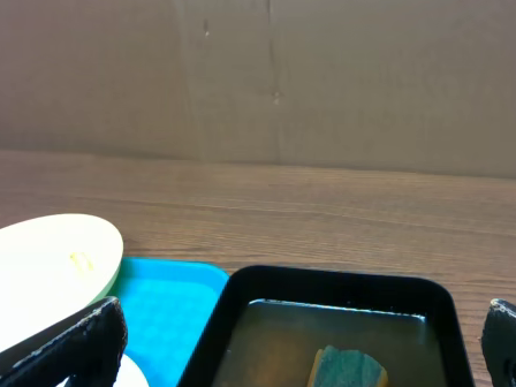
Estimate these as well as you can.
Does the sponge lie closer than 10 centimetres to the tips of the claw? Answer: no
